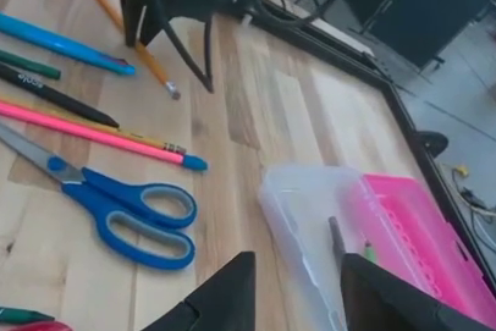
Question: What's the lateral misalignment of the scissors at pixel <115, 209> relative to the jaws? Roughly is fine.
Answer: Best guess: 11 cm to the left.

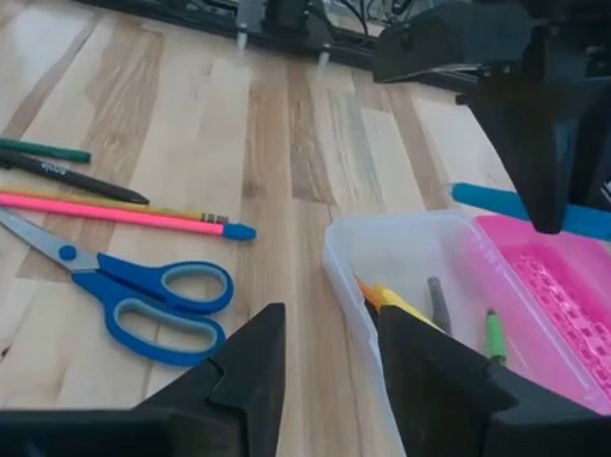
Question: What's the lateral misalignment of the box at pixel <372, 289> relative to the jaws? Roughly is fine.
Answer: Best guess: 5 cm to the right.

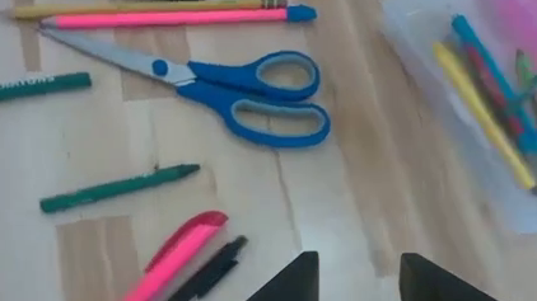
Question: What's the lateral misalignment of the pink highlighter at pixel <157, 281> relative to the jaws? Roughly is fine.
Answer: Best guess: 10 cm to the left.

